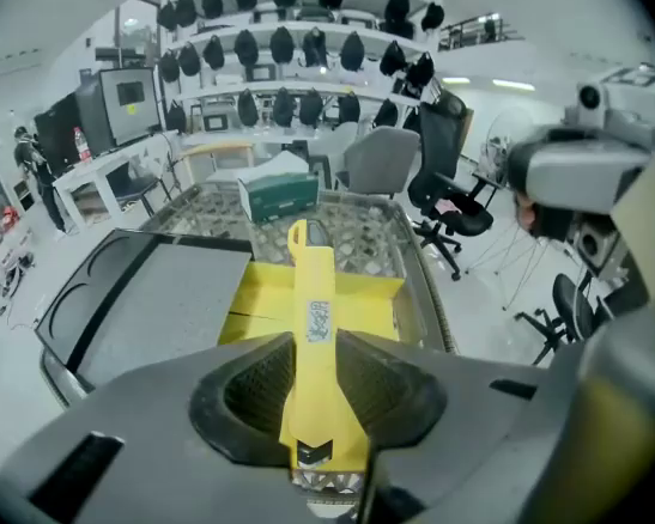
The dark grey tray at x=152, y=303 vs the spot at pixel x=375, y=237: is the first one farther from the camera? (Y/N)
N
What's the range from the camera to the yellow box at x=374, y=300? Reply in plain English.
The yellow box at x=374, y=300 is at a depth of 0.261 m.
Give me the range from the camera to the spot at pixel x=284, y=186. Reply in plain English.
The picture puts the spot at pixel x=284, y=186 at a depth of 0.331 m.
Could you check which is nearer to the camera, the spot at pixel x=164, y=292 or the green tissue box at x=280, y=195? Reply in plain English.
When the spot at pixel x=164, y=292 and the green tissue box at x=280, y=195 are compared by distance to the camera, the closer is the spot at pixel x=164, y=292.
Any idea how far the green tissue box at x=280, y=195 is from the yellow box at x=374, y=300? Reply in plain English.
The real-world distance between the green tissue box at x=280, y=195 and the yellow box at x=374, y=300 is approximately 0.264 m.
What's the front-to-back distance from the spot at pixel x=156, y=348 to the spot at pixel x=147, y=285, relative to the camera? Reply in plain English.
How much farther the spot at pixel x=147, y=285 is than the spot at pixel x=156, y=348 from the camera: 0.034 m.
